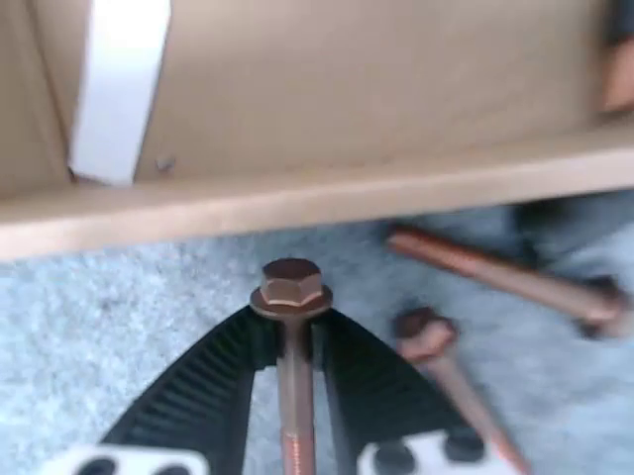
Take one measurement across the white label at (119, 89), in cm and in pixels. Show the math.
Real size ~ 2.1 cm
Opposite edges: (79, 83), (154, 94)
Apparent size = sqrt((154 - 79)**2 + (94 - 83)**2) = 76 px
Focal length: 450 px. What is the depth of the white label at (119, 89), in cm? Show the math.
Distance = focal length * real size / apparent size = 450 * 2.1 / 76 = 12.4 cm
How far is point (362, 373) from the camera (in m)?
0.10
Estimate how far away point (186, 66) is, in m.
0.12
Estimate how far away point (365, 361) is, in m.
0.10
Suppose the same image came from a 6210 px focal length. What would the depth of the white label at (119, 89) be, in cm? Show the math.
Distance = focal length * real size / apparent size = 6210 * 2.1 / 76 = 171.6 cm
